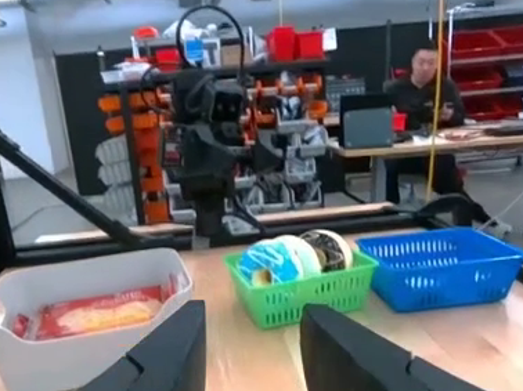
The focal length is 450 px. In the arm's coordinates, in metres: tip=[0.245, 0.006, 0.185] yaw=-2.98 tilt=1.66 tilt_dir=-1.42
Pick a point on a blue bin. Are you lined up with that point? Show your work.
Blue bin: at (447, 267)
Going straight down, the gripper lands: below the image
Gap right in the image ≈ 0.227 m
Gap up in the image ≈ 0.342 m
Image right, in the arm's axes = (cos(yaw), sin(yaw)) = (cos(-2.98), sin(-2.98)) = (-0.987, -0.161)
Image up, in the arm's axes = (-sin(yaw), cos(yaw)) = (0.161, -0.987)
Move = gap right × image right + gap up × image up = 0.227 × (-0.987, -0.161) + 0.342 × (0.161, -0.987) = (-0.169, -0.374) m
Target = tip + move = (0.245, 0.006) + (-0.169, -0.374) = (0.076, -0.368) m
Length of the move = √((-0.169)² + (-0.374)²) = 0.410 m
Lined up (within 0.02 m)? 0.410 ≥ 0.02, so no
